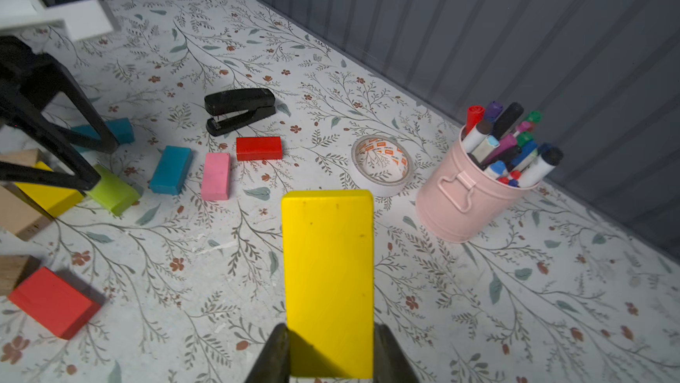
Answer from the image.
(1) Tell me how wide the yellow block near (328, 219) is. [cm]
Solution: 2.9 cm
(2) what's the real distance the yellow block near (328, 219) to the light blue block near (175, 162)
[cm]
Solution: 30.8 cm
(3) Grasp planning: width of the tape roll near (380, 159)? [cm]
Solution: 9.2 cm
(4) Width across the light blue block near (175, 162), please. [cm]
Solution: 3.5 cm
